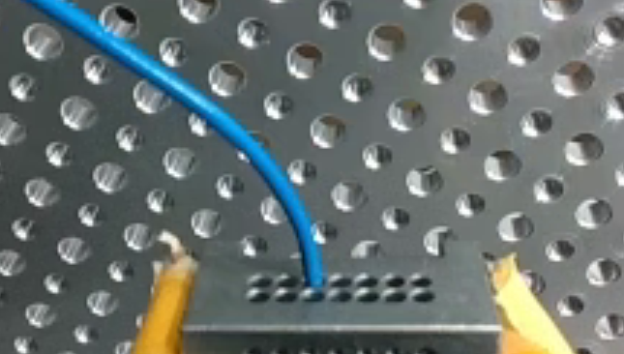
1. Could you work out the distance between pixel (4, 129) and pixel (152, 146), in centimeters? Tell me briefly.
Looks like 3.9 cm.
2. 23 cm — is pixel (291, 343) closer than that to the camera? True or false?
True.
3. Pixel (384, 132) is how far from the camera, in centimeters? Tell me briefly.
Somewhere near 21.8 cm.
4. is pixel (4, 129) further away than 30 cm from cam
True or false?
False.
